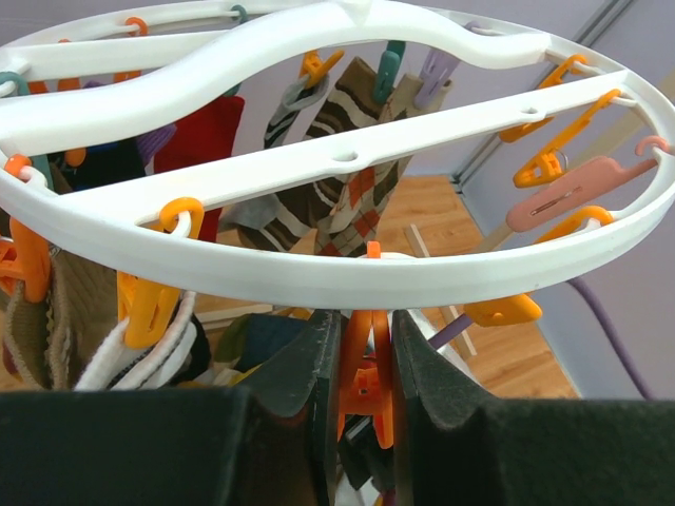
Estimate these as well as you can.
Comparing the surface at column 462, row 247 and the surface at column 167, row 214, the smaller distance from the camera belongs to the surface at column 167, row 214.
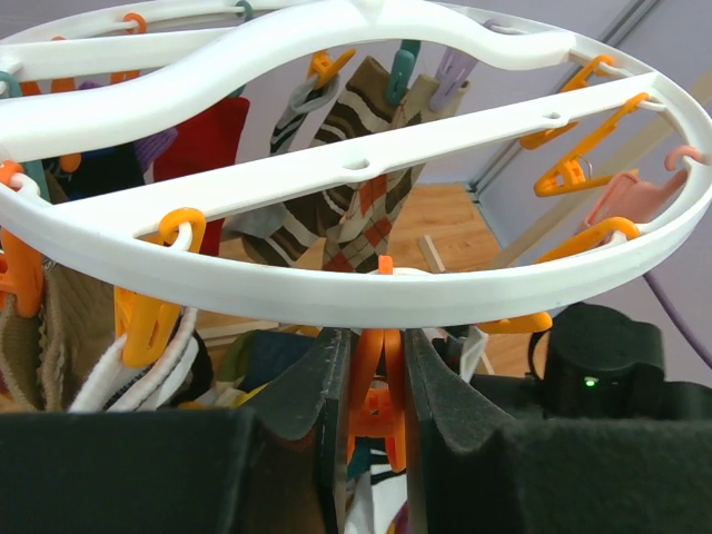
Comparing the surface at column 188, row 65 and the surface at column 560, row 284, the smaller distance from the camera belongs to the surface at column 560, row 284.
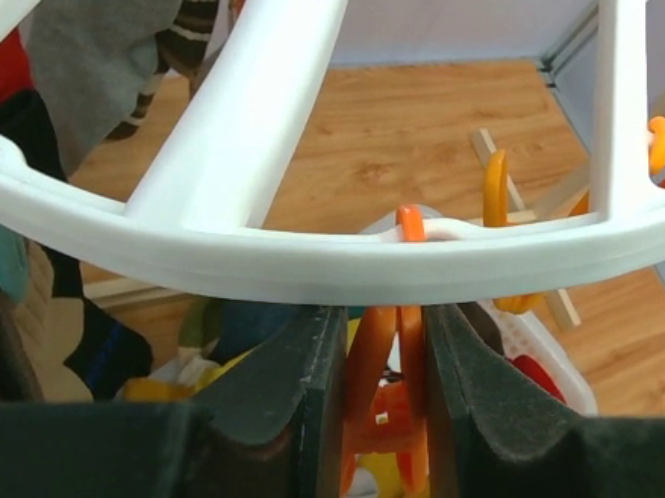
Comparing the surface at column 67, row 76 and the surface at column 388, row 423, the smaller distance from the camera belongs to the surface at column 388, row 423.
